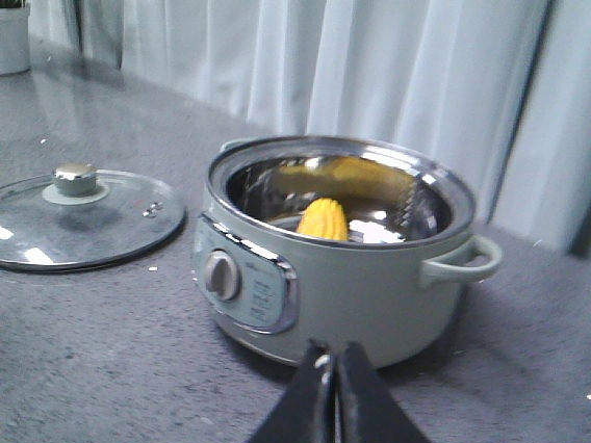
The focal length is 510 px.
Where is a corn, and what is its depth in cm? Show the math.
Location: (323, 220)
Endpoints: (303, 214), (345, 221)
Apparent size = √((345 - 303)² + (221 - 214)²) = 43 px
Real size ≈ 4.4 cm
Distance from the camera = focal length × real size / apparent size = 510 × 4.4 / 43 = 52.2 cm
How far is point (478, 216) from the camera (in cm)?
74.5
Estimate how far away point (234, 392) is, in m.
0.393
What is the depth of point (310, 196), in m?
0.552
